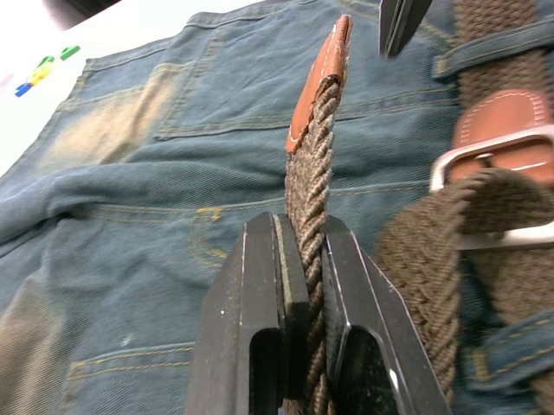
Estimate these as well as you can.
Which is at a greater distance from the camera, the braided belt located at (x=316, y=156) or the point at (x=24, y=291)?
The point at (x=24, y=291).

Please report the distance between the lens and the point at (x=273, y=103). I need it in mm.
226 mm.

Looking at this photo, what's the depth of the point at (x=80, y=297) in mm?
204 mm.

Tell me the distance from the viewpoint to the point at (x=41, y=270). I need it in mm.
227 mm.

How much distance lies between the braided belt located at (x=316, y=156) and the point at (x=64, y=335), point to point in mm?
194 mm.

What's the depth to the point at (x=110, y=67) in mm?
419 mm.

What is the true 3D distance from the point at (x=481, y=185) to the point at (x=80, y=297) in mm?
217 mm.

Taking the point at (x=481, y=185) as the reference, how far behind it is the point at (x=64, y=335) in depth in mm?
97 mm.

